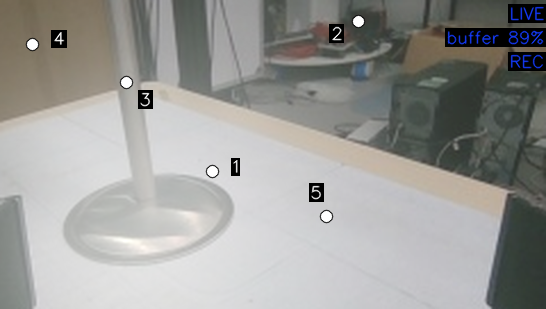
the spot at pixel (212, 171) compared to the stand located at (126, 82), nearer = the stand located at (126, 82)
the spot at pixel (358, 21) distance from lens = 3.658 metres
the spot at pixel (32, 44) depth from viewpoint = 1.828 metres
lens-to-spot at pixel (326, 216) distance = 0.417 metres
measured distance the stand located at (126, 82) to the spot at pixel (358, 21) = 3.471 metres
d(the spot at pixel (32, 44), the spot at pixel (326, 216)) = 1.775 metres
